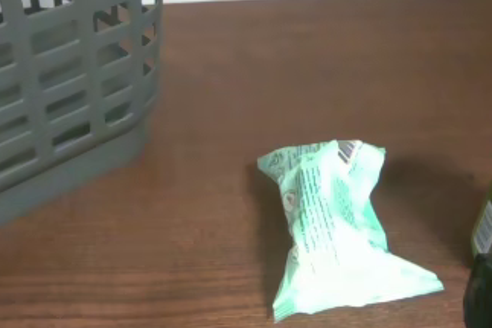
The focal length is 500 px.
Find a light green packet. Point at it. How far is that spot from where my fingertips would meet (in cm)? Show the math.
Where the fingertips would meet: at (212, 281), depth ~ 9.5 cm
Light green packet: at (345, 273), depth ~ 24.5 cm
Ahead = object depth - fingertip depth = 24.5 - 9.5 = 15.0 cm
Right of the fingertips ~ 6.6 cm
Down from the fingertips ~ 5.2 cm
Straight-line distance = sqrt(ahead**2 + right**2 + down**2) = sqrt(15.0**2 + 6.6**2 + 5.2**2) = 17.2 cm
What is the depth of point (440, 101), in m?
0.419
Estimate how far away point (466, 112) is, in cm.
40.5
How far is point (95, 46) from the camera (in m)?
0.281
